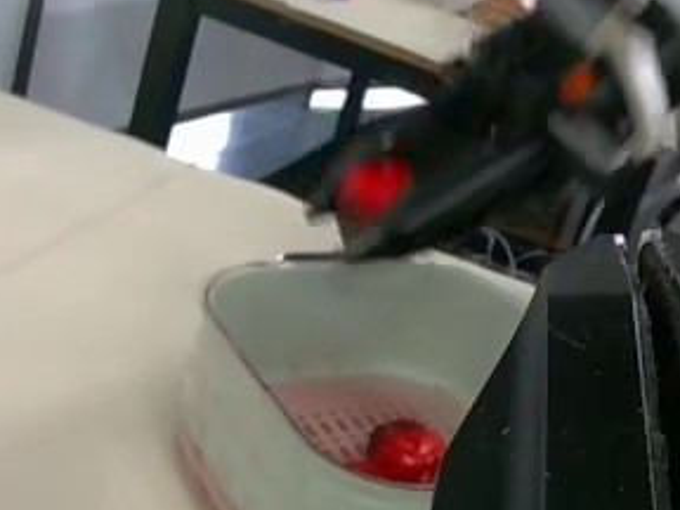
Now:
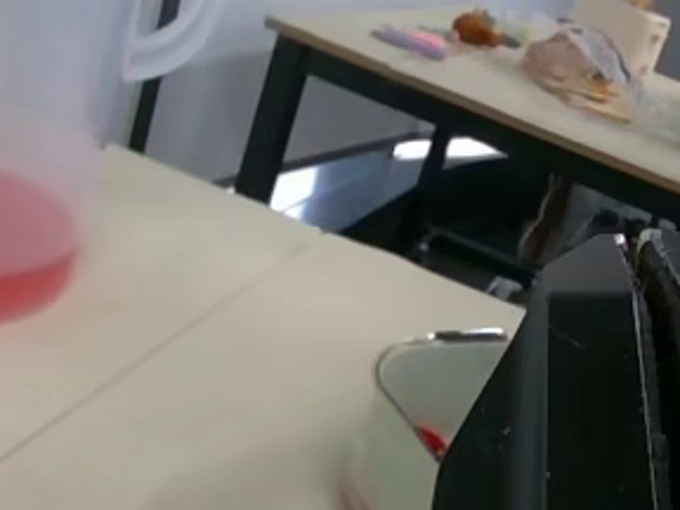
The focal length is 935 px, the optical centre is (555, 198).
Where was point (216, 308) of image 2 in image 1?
[53, 242]
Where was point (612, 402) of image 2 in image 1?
on the gripper
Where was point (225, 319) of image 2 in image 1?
[62, 254]
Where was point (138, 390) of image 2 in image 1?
out of view
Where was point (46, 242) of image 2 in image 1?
out of view
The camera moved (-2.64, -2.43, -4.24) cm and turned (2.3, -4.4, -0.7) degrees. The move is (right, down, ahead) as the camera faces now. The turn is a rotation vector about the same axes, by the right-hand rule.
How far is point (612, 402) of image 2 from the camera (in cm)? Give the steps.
In image 1: it moves with the camera, so can't triangulate
Depth ≈ 6.6 cm
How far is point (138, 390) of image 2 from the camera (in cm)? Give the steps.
In image 1: out of view, so can't triangulate
Depth ≈ 44.1 cm
